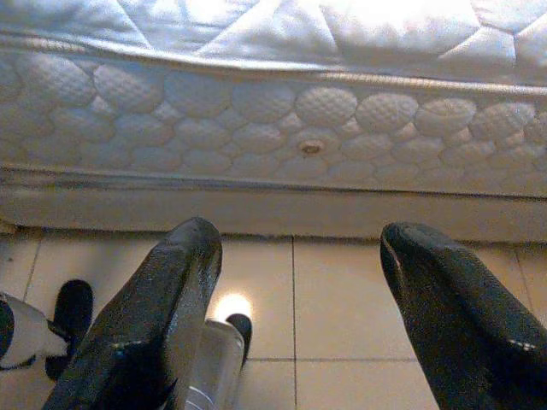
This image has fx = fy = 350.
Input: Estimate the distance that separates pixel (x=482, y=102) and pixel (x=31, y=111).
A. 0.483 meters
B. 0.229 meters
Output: A
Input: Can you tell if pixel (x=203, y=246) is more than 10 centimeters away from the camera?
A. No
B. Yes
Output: A
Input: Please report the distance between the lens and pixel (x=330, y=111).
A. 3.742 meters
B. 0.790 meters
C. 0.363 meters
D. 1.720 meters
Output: C
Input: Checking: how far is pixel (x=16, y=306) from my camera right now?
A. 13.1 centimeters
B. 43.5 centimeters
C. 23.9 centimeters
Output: B
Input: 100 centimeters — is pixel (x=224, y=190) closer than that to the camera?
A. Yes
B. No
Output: A
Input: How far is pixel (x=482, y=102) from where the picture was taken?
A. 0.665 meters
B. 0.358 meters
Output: B
